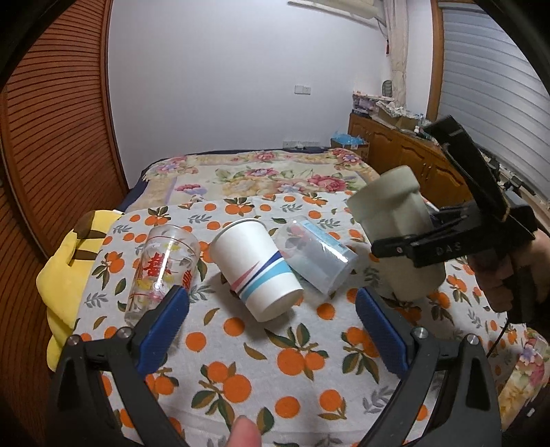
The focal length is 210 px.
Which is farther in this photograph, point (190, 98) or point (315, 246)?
point (190, 98)

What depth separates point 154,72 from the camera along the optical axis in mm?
1300

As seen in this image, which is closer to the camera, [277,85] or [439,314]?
[439,314]

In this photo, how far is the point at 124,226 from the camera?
0.29 m

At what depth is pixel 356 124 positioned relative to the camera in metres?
1.96

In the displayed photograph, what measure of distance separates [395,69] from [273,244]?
7.775ft

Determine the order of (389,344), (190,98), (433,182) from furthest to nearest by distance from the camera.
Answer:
(190,98), (433,182), (389,344)

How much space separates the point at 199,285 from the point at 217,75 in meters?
2.00

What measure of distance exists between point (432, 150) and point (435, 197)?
350 millimetres

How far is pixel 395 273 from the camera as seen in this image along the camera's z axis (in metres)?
0.19

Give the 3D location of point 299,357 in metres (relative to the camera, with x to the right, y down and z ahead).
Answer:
(0.023, 0.118, 0.166)

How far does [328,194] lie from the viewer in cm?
40.0

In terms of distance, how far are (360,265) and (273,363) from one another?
0.17m

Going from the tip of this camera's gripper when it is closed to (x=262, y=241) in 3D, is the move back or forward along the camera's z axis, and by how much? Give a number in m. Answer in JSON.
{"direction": "forward", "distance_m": 0.069}

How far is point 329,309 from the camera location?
0.685 ft

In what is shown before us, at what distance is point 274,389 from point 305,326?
72 mm

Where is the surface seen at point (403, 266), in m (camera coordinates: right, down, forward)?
(0.131, 0.039, 0.183)

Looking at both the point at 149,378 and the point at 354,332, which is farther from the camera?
the point at 354,332

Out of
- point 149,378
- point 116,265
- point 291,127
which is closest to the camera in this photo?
point 149,378

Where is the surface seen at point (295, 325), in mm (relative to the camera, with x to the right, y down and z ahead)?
(21, 96, 193)

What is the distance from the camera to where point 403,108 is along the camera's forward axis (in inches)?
60.33

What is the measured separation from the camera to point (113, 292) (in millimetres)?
195

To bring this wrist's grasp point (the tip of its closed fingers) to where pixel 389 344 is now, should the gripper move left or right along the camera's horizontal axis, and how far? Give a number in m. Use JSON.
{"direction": "right", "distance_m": 0.049}

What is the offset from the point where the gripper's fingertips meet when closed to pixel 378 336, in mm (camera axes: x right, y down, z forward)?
(49, 15, -51)

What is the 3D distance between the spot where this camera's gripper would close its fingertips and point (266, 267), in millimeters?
49

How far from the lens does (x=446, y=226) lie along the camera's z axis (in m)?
0.13

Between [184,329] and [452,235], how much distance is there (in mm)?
252
